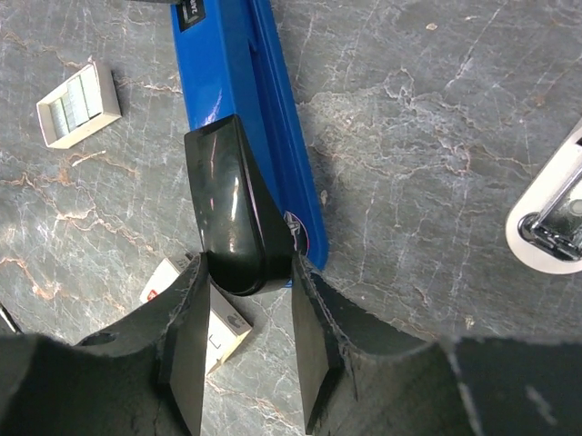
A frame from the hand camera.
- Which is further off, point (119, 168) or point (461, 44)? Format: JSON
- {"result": "point (119, 168)"}
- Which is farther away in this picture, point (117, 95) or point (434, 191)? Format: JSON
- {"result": "point (117, 95)"}
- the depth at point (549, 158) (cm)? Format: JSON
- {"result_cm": 13.5}
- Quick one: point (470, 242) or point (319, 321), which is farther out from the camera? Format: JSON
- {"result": "point (470, 242)"}
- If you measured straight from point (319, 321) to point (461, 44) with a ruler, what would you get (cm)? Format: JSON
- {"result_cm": 11.4}
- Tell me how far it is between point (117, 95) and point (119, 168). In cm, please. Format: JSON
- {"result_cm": 4.1}
